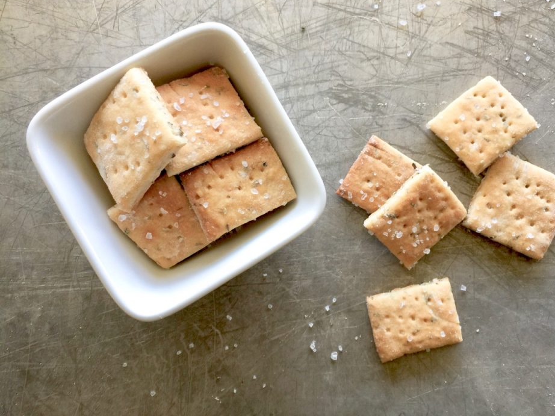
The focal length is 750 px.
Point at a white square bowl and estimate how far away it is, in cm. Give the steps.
Pixel: (96, 198)
Endpoints: (93, 266), (260, 70)
Apparent span = sqrt((260 - 93)**2 + (266 - 70)**2) = 257 px
Real span ~ 10.8 cm
Distance = focal length * real span / apparent span = 750 * 10.8 / 257 = 31.5 cm
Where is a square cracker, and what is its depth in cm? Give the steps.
Pixel: (132, 138)
Endpoints: (124, 209), (139, 67)
Apparent span = sqrt((139 - 124)**2 + (209 - 67)**2) = 143 px
Real span ~ 5.7 cm
Distance = focal length * real span / apparent span = 750 * 5.7 / 143 = 29.9 cm
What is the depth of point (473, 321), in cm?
37.0
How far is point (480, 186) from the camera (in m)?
0.369
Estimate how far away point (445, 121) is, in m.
0.361
